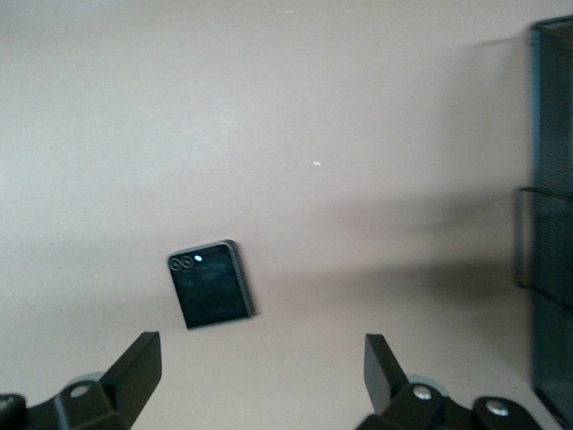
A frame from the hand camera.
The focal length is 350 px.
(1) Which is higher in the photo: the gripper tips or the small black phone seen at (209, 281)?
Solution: the small black phone seen at (209, 281)
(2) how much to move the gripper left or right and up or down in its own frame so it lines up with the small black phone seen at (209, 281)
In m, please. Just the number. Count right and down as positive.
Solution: [-0.07, 0.03]
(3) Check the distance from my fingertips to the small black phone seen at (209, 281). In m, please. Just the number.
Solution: 0.20
